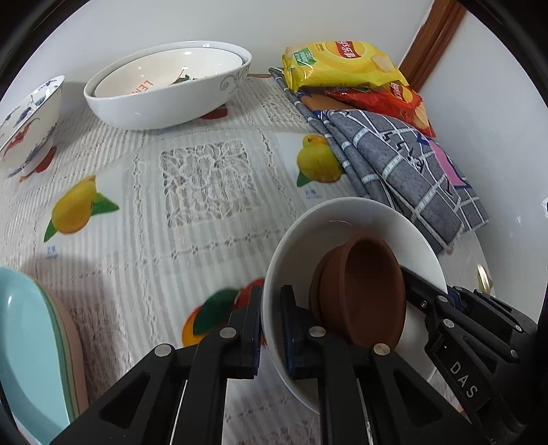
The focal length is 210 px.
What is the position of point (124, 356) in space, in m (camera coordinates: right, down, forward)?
(-0.099, 0.080, 0.100)

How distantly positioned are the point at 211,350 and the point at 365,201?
0.363 feet

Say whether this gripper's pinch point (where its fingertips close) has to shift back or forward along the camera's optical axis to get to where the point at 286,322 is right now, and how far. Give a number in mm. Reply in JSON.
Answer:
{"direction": "back", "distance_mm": 46}

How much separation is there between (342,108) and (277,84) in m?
0.11

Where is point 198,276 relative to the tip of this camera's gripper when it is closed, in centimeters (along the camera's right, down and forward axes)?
(-4.8, -0.9, 0.5)

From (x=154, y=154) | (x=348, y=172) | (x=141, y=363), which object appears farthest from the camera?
(x=348, y=172)

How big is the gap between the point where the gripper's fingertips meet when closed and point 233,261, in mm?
35

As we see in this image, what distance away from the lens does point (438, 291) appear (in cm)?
9.6

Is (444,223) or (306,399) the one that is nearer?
(306,399)

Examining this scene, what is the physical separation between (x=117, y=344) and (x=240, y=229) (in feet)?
0.41

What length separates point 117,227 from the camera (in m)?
0.13

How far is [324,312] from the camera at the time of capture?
0.09 metres

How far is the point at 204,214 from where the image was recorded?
15.5cm

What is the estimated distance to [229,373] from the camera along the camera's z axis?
0.06m

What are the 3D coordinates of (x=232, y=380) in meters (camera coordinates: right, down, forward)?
(-0.024, 0.092, 0.112)

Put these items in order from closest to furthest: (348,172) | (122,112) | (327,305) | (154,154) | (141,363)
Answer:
(141,363), (327,305), (122,112), (154,154), (348,172)

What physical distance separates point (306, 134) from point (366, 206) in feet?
0.46

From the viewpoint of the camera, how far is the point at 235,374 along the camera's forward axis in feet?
0.21

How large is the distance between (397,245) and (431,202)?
58 millimetres

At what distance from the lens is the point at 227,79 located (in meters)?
0.14

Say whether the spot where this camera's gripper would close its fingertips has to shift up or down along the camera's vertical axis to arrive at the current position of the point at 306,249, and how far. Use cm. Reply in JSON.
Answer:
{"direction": "up", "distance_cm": 2.9}

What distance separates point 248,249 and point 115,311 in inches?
4.30

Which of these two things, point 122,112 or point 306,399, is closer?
point 306,399

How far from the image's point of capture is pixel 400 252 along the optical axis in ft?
0.42

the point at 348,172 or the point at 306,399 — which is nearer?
the point at 306,399

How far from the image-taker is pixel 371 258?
0.12 meters

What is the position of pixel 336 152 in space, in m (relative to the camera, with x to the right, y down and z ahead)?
(0.070, -0.092, 0.205)
